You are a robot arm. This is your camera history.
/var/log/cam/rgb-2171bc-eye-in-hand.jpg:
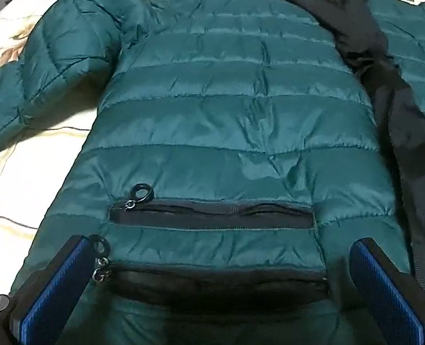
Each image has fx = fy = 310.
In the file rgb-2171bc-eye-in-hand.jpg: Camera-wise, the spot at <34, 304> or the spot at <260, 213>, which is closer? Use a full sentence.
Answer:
Comparing the spot at <34, 304> and the spot at <260, 213>, the smaller distance from the camera belongs to the spot at <34, 304>.
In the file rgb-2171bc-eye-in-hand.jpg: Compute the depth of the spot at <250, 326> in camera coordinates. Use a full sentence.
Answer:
The distance from the camera to the spot at <250, 326> is 5 inches.
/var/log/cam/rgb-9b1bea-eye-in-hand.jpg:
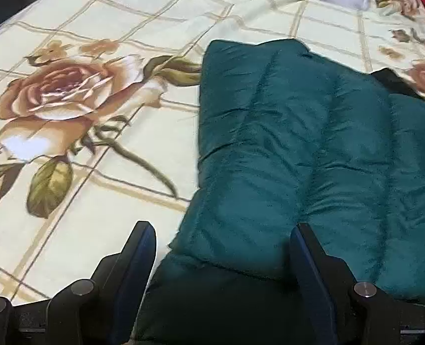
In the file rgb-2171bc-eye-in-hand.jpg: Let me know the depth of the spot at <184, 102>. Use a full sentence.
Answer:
The range from the camera to the spot at <184, 102> is 8 inches.
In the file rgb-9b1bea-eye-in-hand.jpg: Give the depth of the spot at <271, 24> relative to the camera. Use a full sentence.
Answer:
From where the picture was taken, the spot at <271, 24> is about 16 inches away.
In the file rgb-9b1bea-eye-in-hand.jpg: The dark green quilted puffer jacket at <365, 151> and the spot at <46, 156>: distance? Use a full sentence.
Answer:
Taking depth into account, the dark green quilted puffer jacket at <365, 151> and the spot at <46, 156> are 9 inches apart.
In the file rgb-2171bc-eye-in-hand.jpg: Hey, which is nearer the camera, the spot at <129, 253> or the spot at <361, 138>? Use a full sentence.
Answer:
Between the spot at <129, 253> and the spot at <361, 138>, the one that comes first in depth is the spot at <129, 253>.
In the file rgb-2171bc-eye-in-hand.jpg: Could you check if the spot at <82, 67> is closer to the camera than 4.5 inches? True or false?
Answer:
False.
